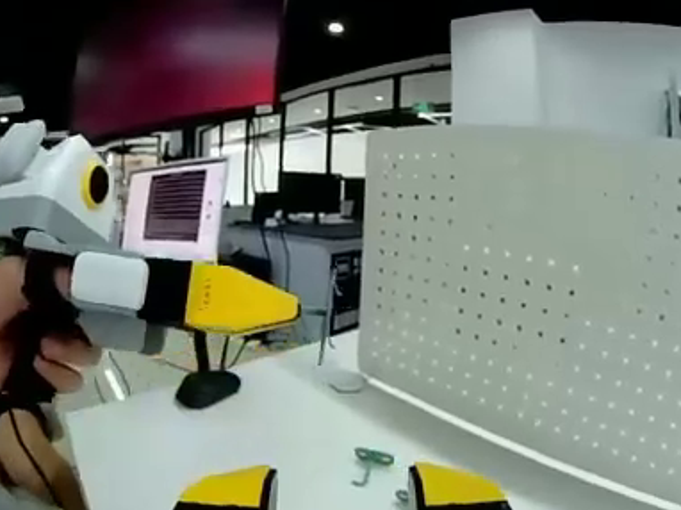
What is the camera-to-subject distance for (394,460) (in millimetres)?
371

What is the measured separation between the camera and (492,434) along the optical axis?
406 millimetres

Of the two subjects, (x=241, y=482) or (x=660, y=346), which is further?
(x=660, y=346)

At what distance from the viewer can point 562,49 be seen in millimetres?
2185

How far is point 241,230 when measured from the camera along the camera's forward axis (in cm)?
290.8

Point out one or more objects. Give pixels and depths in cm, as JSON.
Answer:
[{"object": "white table", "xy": [302, 460], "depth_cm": 36.7}]

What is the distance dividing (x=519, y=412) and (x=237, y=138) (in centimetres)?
616.7

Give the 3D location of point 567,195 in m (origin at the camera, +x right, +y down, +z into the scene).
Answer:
(0.224, -0.064, 0.323)

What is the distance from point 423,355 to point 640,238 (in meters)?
0.31

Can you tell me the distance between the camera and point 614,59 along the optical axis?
6.238 feet

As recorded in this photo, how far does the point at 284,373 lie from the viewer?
574mm

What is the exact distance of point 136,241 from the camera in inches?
32.58

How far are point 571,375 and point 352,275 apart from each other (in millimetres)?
2175

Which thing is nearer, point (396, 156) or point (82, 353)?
point (82, 353)

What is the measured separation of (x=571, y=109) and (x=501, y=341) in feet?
8.68

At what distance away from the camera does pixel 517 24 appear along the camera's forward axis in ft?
7.19

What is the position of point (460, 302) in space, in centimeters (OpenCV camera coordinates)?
(14.2, 5.4, 42.8)

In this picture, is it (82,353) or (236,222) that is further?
(236,222)
